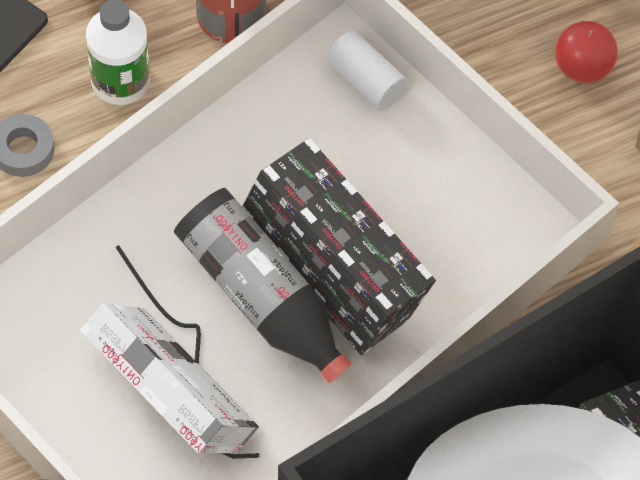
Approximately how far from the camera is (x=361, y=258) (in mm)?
2328

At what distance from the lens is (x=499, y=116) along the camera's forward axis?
2494mm

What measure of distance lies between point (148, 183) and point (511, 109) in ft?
1.25

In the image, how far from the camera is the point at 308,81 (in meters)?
2.57

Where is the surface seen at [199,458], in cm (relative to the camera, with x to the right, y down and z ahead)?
(-11.7, 21.3, 236.8)

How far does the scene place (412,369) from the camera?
2.34m

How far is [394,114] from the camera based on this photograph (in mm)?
2554

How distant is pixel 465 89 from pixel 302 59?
0.607 ft

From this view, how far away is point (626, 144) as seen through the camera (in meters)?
2.55

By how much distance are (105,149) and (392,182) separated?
11.83 inches

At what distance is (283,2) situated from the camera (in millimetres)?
2530

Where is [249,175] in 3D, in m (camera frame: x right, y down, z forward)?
(-0.073, -0.067, 2.515)

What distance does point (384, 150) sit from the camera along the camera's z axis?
2533 mm

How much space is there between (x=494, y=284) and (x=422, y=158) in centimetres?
16.2

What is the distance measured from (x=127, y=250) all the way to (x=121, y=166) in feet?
0.30

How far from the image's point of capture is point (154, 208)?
2.50 m

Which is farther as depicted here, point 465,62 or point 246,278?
point 465,62

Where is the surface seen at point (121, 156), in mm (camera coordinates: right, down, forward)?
(-203, -85, 2486)

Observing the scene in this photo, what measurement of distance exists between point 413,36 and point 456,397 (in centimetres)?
46.2

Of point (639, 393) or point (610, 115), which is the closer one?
point (639, 393)
